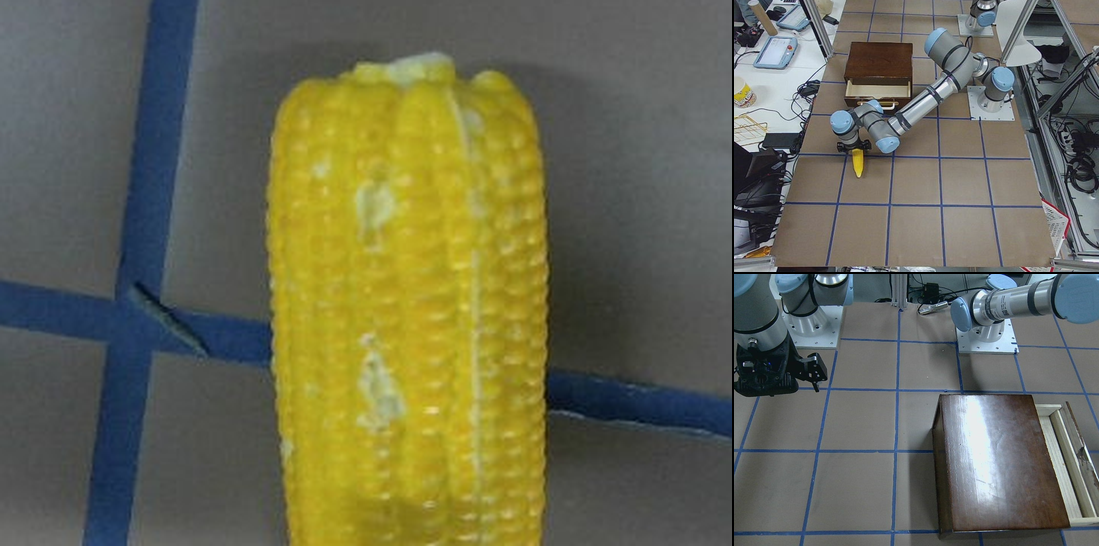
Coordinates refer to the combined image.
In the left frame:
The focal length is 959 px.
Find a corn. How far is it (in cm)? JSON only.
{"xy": [412, 399], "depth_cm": 17.1}
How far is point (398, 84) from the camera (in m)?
0.172
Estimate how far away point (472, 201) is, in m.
0.165
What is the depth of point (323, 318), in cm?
17.1
